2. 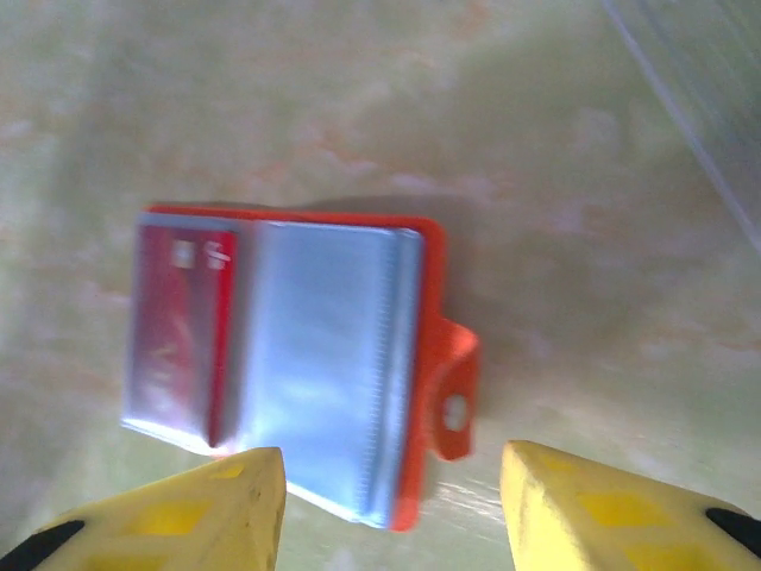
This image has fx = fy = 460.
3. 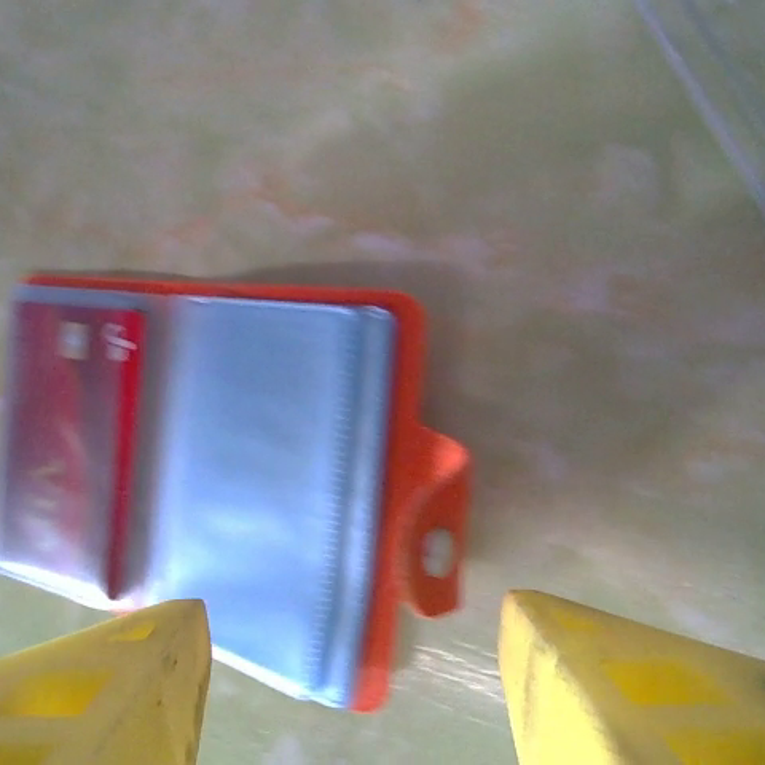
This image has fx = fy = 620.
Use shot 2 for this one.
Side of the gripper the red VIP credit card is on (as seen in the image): left
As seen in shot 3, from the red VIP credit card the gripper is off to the right.
